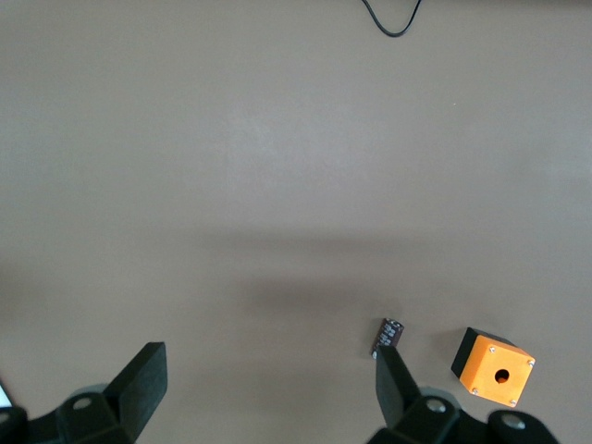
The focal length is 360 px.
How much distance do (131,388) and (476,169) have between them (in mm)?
538

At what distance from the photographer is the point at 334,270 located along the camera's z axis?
545mm

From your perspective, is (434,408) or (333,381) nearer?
(434,408)

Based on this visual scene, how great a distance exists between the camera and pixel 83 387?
56.4cm

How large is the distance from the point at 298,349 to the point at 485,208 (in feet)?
1.171

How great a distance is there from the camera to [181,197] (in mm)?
532

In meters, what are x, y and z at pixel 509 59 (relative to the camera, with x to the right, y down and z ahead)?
(0.305, -0.237, 0.512)

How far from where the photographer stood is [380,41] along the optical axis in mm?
509

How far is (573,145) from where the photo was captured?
1.725 ft

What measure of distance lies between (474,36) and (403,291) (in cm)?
38.6

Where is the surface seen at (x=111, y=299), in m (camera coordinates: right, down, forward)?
(-0.288, 0.117, 0.549)

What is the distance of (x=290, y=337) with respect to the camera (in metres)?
0.556

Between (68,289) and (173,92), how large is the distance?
340mm

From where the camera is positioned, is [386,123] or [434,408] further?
[386,123]

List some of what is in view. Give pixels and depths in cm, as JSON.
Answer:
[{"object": "orange box", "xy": [493, 365], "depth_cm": 50.0}]

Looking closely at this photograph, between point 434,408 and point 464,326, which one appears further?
point 464,326

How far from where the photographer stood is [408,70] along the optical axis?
51.3cm

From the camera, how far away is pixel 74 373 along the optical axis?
1.842 feet
